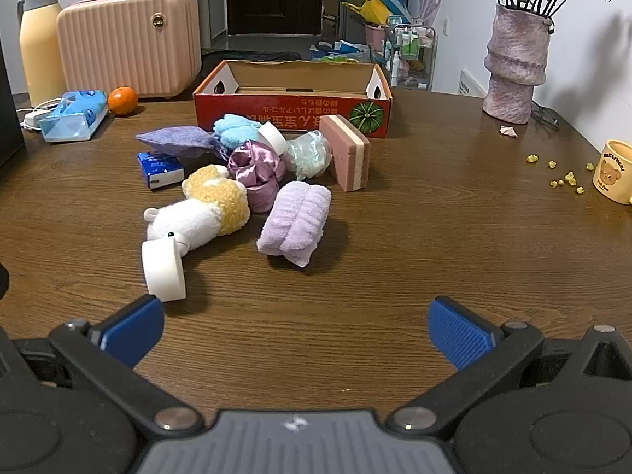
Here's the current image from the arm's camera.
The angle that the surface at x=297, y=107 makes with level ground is 88°.
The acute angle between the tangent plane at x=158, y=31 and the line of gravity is 0°.
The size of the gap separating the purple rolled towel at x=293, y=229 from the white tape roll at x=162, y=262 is 8.1 cm.
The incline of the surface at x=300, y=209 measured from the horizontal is 18°.
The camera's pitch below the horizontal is 39°.
